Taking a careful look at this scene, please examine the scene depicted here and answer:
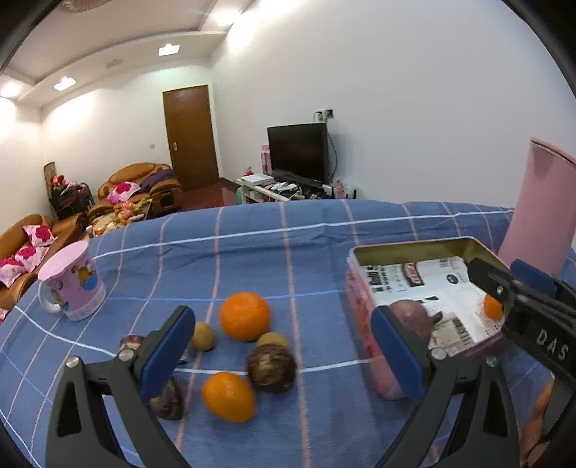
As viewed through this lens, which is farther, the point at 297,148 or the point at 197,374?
the point at 297,148

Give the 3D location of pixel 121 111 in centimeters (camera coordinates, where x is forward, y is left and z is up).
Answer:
(259.4, 288.2, 242.8)

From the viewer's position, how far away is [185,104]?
3239 mm

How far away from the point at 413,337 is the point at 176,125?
446.6 cm

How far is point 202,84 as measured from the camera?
321.9cm

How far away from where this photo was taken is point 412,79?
765 mm

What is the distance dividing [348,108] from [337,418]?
1596 mm

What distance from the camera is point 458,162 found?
0.762 meters

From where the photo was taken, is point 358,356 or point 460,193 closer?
point 358,356

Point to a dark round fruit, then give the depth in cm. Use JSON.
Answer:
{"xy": [270, 367], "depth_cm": 13.3}

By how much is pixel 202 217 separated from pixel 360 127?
1332 millimetres

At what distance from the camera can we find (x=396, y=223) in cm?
27.3

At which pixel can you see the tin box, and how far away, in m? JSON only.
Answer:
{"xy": [414, 248], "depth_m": 0.232}

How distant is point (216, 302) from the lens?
9.20 inches

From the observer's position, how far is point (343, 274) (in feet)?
0.835

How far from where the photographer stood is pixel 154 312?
0.715 ft

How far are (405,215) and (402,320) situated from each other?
19.3 centimetres

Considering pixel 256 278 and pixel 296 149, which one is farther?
pixel 296 149

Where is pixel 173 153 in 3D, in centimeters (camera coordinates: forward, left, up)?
(351.7, 202.5, 174.6)
